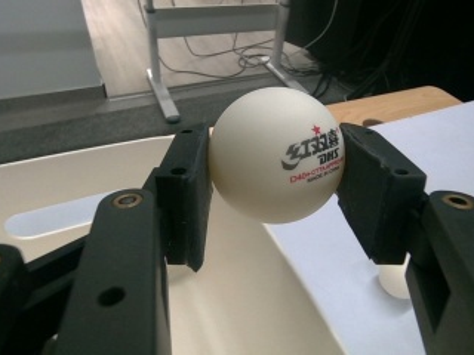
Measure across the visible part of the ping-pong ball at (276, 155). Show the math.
True size ≈ 4.4 cm
Opposite edges: (276, 88), (276, 222)
Size in the image = 222 − 88 = 134 px
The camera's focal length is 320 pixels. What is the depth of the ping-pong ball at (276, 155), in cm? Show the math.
Depth = focal length × true size ÷ size in the image = 320 × 4.4 ÷ 134 = 10.5 cm
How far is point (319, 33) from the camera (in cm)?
191.3
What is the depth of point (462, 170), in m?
0.464
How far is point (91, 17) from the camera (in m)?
2.427
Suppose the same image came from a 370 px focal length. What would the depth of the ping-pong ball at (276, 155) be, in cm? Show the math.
Depth = focal length × true size ÷ size in the image = 370 × 4.4 ÷ 134 = 12.1 cm
